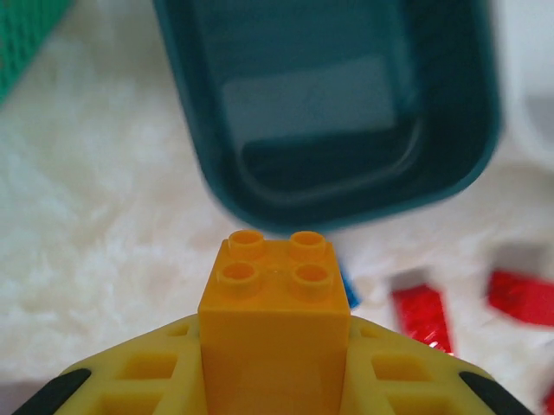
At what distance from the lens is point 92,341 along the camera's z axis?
0.809 ft

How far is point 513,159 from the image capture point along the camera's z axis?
246 millimetres

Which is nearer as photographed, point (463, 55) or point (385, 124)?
point (463, 55)

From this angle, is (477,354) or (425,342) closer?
(425,342)

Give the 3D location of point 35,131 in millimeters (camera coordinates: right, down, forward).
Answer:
(-164, -55, 235)

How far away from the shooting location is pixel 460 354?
0.841 ft

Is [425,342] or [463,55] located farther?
[425,342]

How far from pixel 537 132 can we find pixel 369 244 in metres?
0.144

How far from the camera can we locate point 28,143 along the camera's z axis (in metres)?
0.235

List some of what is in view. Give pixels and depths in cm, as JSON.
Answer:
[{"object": "orange-yellow brick", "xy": [275, 294], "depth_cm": 7.3}, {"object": "dark teal tub", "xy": [329, 112], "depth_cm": 23.8}]

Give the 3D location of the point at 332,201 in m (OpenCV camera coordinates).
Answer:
(0.042, -0.006, 0.234)

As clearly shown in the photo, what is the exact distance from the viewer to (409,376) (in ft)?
0.214

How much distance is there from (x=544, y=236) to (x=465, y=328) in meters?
0.091

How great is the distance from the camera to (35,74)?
9.13 inches

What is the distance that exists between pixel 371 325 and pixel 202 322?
41 millimetres

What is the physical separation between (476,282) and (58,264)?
1.007ft

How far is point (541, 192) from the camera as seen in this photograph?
0.249 meters

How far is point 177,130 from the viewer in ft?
0.780
